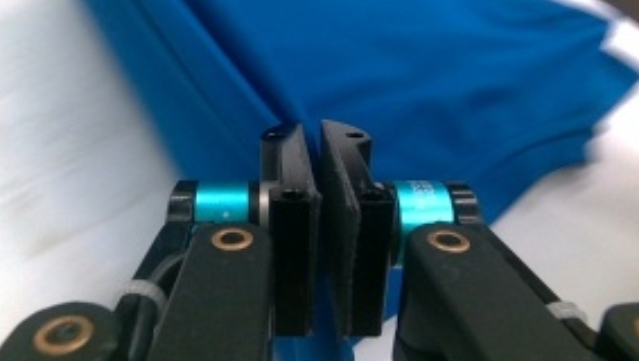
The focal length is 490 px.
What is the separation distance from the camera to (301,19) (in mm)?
250

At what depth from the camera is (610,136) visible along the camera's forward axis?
26.7 cm

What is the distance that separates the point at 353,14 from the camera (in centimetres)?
26.4

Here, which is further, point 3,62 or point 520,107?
point 520,107

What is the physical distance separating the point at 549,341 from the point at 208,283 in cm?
4.1

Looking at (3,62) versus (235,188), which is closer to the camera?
(235,188)

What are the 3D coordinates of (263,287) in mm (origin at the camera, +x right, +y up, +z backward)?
(-8, -14, -64)

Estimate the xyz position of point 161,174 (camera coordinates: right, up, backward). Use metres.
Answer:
(-0.059, 0.002, -0.177)

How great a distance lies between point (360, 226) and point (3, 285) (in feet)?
0.390

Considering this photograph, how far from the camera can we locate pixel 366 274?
0.087 m

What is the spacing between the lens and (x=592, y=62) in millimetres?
298

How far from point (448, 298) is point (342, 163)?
0.036 metres

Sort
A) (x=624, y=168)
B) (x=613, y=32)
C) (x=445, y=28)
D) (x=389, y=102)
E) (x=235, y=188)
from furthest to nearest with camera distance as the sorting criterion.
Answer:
(x=613, y=32)
(x=445, y=28)
(x=624, y=168)
(x=389, y=102)
(x=235, y=188)

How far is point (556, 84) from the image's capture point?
0.275 m

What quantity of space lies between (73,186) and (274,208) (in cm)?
11.2

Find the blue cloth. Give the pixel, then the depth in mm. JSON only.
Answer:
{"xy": [421, 34], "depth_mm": 270}

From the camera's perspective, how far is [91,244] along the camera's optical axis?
0.154 m

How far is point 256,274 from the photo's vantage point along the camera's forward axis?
6.7 centimetres
